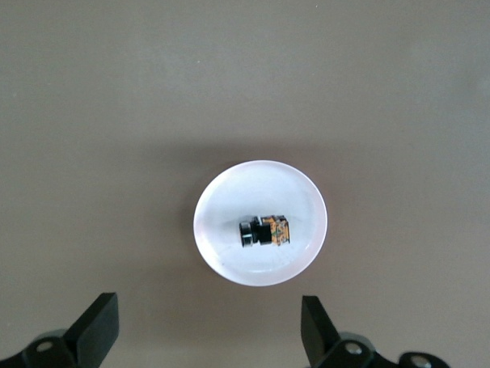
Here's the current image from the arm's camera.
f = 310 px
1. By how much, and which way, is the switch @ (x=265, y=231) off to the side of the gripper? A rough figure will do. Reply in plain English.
Taken left-right from the claw, the switch @ (x=265, y=231) is located 6 cm to the right.
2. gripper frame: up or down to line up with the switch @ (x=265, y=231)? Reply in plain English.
To aim directly at the switch @ (x=265, y=231), the end effector must shift, in its own frame, down.
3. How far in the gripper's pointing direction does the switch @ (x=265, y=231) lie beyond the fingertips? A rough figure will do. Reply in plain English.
Counting only the direction the gripper points, the switch @ (x=265, y=231) is ahead of the jaw tips by 26 cm.
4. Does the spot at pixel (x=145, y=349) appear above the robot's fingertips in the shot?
No.
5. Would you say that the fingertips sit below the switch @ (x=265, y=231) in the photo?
Yes.
